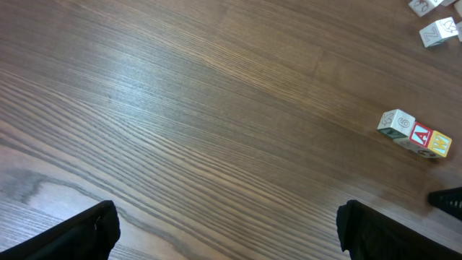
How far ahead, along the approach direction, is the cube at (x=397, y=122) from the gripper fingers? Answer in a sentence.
The axial distance from the jaws to the cube at (x=397, y=122) is 229 millimetres.
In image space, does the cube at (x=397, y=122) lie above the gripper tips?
Yes.
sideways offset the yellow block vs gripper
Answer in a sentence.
Compared with the fingertips, the yellow block sits off to the side by 296 millimetres right.
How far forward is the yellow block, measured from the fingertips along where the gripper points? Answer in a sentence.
The forward offset of the yellow block from the gripper's fingertips along the approach axis is 218 millimetres.
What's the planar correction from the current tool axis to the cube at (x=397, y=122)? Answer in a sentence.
To line the gripper up with the cube at (x=397, y=122) in its own frame, it should move 234 millimetres right and 61 millimetres down.
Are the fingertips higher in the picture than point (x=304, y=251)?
Yes.
